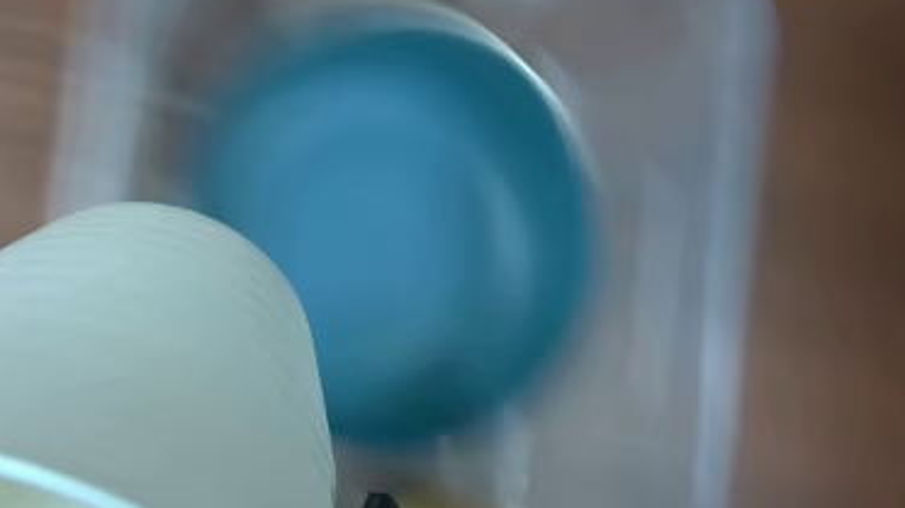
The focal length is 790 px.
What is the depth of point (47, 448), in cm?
6.0
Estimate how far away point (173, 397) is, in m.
0.077
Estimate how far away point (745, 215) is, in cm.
51.4
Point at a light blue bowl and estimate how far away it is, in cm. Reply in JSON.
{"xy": [388, 164], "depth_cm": 40.9}
